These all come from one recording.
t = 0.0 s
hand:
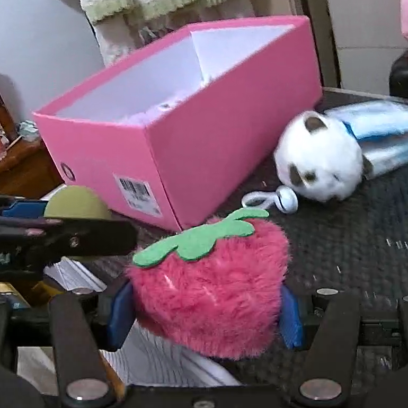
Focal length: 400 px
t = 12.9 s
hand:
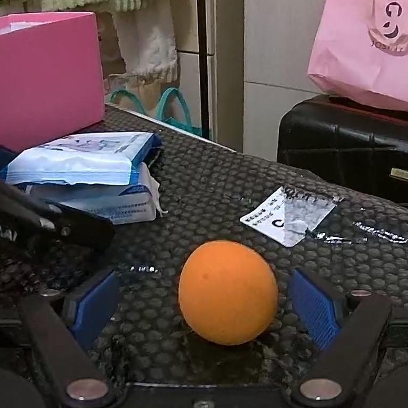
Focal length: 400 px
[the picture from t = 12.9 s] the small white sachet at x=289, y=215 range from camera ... 231mm
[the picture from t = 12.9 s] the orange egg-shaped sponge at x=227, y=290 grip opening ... 39mm
